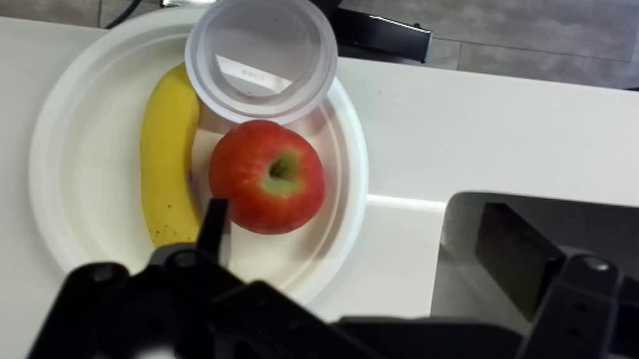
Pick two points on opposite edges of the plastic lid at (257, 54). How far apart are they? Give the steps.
Actual size ≈ 9.3 cm
Opposite edges: (185, 52), (337, 57)
Apparent size = sqrt((337 - 185)^2 + (57 - 52)^2) = 152 px
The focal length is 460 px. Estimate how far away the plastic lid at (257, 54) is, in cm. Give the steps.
Depth = focal length * actual size / apparent size = 460 * 9.3 / 152 = 28.1 cm
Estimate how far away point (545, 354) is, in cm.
7.6
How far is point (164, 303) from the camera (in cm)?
11.2
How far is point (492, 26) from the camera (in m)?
1.125
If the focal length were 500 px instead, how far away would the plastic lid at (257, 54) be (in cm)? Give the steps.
Depth = focal length * actual size / apparent size = 500 * 9.3 / 152 = 30.6 cm
